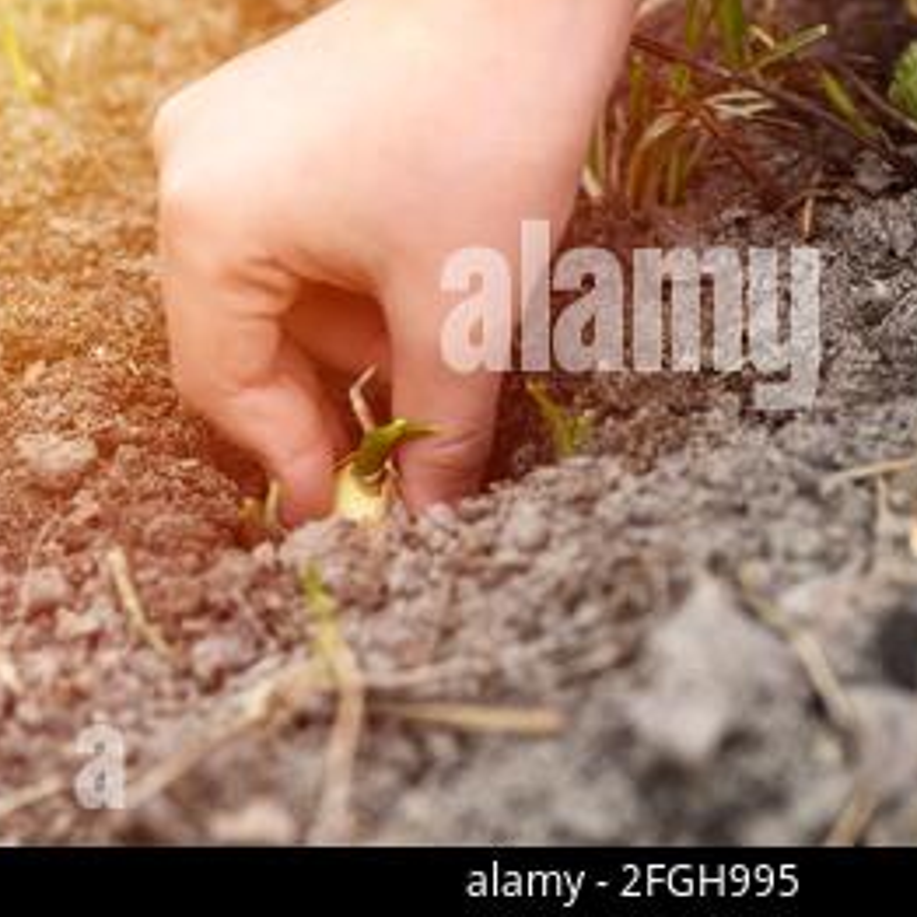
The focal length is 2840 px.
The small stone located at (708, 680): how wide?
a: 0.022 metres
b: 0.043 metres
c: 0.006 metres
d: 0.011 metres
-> a: 0.022 metres
